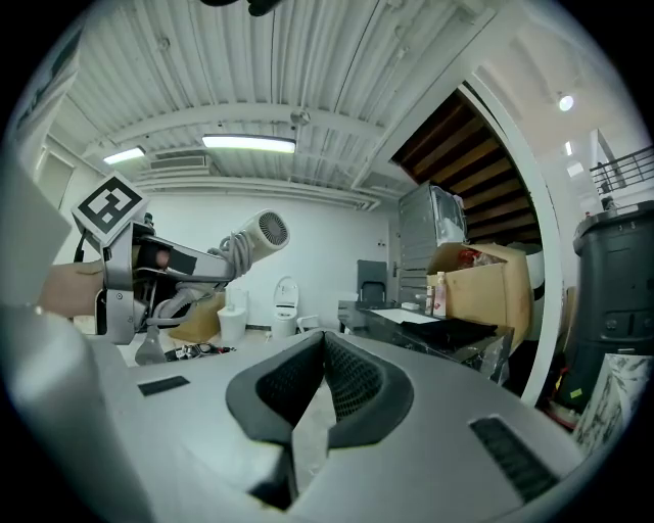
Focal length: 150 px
Query: How far off is the dryer at pixel <262, 233> from whoever took this picture?
Result: 0.21 m
Query: How far off is pixel <189, 270> from whoever took this picture?
Result: 0.13 m
Query: How far off is pixel <331, 132> from whoever took this picture?
Result: 1.65 m
